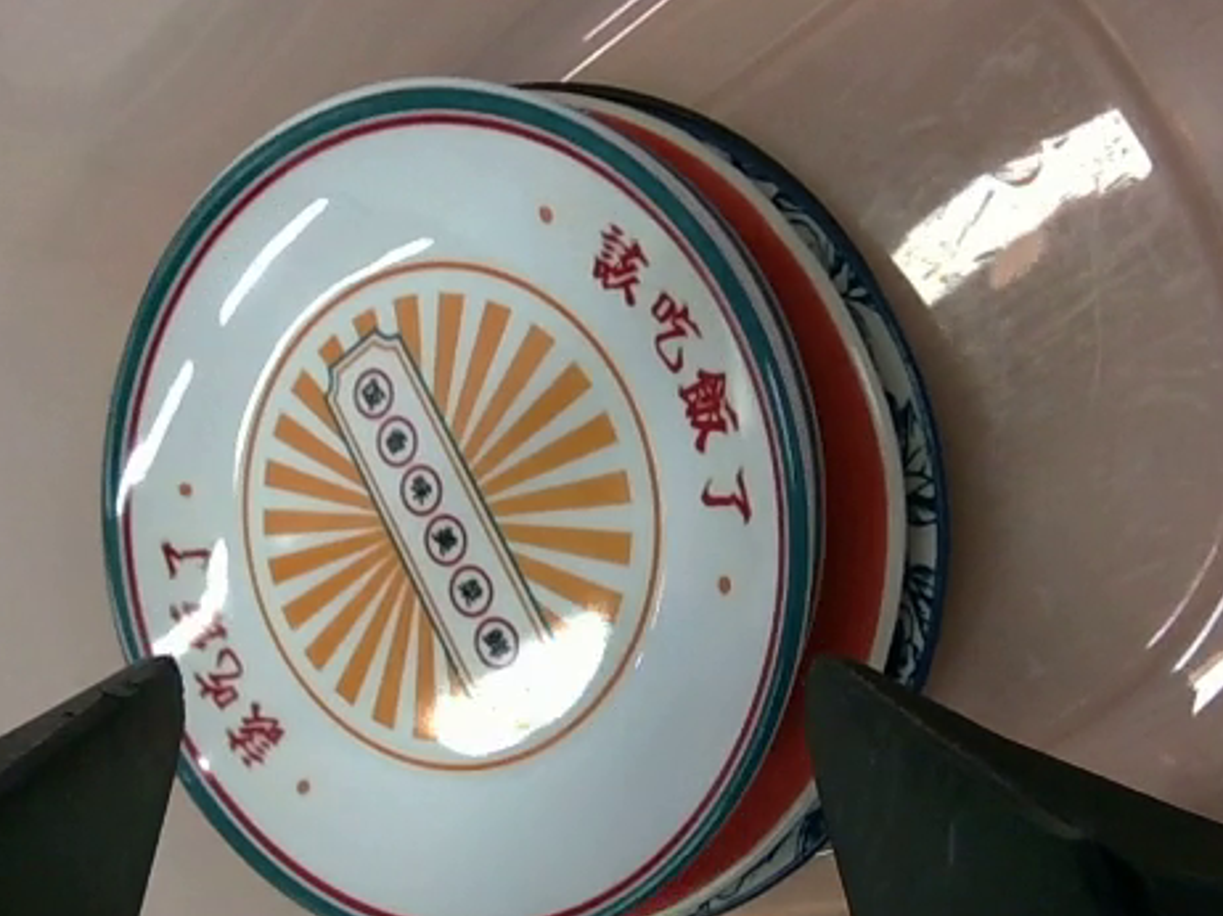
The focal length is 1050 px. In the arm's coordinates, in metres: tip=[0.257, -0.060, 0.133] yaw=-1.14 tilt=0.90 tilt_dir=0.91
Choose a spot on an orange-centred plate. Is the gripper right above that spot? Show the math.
Orange-centred plate: pixel (461, 530)
Spot straight below the gripper: (674, 611)
Offset right in the image ≈ -0.053 m
Offset up in the image ≈ 0.014 m
Image right, in the arm's axes = (cos(yaw), sin(yaw)) = (cos(-1.14), sin(-1.14)) = (0.418, -0.909)
Image up, in the arm's axes = (-sin(yaw), cos(yaw)) = (0.909, 0.418)
Move = offset right × image right + offset up × image up = -0.053 × (0.418, -0.909) + 0.014 × (0.909, 0.418) = (-0.009, 0.054) m
New position = tip + move = (0.257, -0.060) + (-0.009, 0.054) = (0.248, -0.006) m
Distance to move = √((-0.009)² + 0.054²) = 0.055 m
Lined up (within 0.02 m)? 0.055 ≥ 0.02, so no
